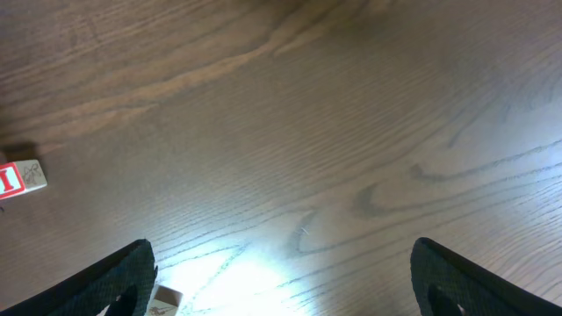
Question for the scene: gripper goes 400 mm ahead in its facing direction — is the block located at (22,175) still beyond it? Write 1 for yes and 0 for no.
0
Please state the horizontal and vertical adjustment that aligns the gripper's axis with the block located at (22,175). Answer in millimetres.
left by 247, then down by 58
